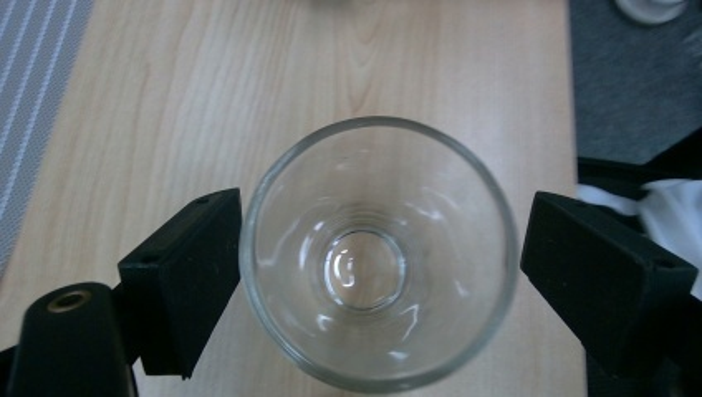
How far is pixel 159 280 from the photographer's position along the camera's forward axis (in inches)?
2.52

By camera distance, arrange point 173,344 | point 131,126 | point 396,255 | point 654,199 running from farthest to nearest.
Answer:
point 654,199 → point 131,126 → point 396,255 → point 173,344

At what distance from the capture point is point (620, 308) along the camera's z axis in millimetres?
70

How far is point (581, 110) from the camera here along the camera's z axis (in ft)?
2.743

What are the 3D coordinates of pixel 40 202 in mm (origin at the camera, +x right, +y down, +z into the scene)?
(-171, 2, 197)

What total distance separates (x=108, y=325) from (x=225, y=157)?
0.511 feet

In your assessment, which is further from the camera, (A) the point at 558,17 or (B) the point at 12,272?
(A) the point at 558,17

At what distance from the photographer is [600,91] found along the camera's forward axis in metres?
0.847

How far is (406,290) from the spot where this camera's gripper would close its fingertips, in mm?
74

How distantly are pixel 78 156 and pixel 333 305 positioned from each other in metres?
0.168

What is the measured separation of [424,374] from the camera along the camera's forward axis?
0.255ft

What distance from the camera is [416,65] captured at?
0.217 m

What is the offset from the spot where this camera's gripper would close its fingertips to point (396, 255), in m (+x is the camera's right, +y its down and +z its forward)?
(0.013, 0.021, 0.069)

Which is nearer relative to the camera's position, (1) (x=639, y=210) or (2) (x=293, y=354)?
(2) (x=293, y=354)

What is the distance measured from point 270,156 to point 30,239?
0.135 meters

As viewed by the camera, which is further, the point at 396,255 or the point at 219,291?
the point at 396,255

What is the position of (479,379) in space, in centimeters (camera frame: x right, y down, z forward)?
(6.3, 8.9, 17.5)

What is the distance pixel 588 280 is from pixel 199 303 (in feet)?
0.277

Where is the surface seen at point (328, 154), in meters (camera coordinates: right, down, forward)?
(-0.006, -0.013, 0.102)

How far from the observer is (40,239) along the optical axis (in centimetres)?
19.1

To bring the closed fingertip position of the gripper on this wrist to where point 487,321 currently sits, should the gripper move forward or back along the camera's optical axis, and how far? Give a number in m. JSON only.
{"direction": "back", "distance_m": 0.032}

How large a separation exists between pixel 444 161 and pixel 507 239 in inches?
1.01

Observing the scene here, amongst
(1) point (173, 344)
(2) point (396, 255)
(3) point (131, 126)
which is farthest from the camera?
(3) point (131, 126)

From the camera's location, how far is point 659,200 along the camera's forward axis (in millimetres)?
225

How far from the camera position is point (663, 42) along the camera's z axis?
880 mm

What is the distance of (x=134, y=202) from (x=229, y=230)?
137 mm

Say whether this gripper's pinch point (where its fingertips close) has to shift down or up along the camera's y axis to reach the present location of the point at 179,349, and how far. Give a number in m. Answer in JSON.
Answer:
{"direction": "down", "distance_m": 0.022}
